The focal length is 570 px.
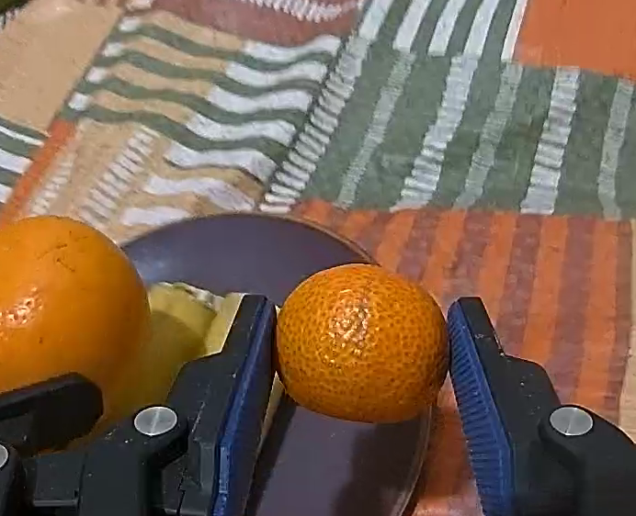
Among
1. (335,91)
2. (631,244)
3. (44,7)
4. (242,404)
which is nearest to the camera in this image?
(242,404)

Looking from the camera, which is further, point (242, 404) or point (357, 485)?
point (357, 485)

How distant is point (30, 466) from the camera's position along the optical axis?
0.077 metres

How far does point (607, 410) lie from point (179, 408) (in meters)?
0.162

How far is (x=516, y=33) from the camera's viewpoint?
0.322 m

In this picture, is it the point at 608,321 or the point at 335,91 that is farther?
the point at 335,91

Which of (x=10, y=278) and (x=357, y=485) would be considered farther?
(x=357, y=485)

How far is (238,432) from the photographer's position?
0.086 m

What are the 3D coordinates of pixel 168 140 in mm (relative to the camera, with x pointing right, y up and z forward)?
(-91, 69, 331)

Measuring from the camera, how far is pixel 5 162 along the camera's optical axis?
1.195ft

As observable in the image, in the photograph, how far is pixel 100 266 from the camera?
5.86 inches

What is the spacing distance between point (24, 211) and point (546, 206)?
1.038ft

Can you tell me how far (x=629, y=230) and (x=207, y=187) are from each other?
0.213 m

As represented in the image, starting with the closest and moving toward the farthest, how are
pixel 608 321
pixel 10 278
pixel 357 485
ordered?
1. pixel 10 278
2. pixel 357 485
3. pixel 608 321

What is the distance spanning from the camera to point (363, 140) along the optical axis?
0.324 meters

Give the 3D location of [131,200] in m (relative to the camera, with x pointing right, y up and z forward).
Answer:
(-0.107, 0.031, 0.315)

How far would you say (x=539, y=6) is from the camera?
0.328 metres

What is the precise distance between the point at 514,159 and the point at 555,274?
0.317 feet

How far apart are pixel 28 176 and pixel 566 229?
33.6cm

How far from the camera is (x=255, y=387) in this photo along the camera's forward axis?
10.3cm

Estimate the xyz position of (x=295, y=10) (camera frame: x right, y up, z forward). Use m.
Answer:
(-0.018, 0.176, 0.381)

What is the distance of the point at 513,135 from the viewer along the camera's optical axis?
0.980 feet
